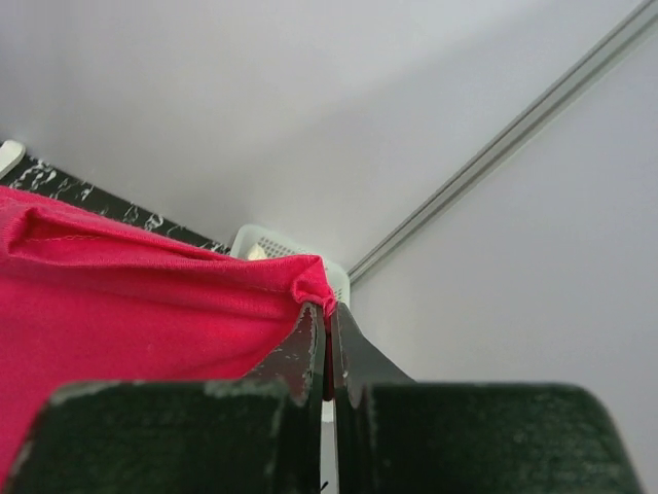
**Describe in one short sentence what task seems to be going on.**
The gripper is holding a piece of red fabric by its edge, apparently to move or fold it.

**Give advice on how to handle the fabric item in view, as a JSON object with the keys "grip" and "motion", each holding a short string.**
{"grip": "pinch the edge firmly between the fingertips", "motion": "move slowly so the fabric does not slip or snag"}

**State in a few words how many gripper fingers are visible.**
Two gripper fingers.

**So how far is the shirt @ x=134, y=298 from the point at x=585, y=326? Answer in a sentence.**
The real-world distance between the shirt @ x=134, y=298 and the point at x=585, y=326 is approximately 442 mm.

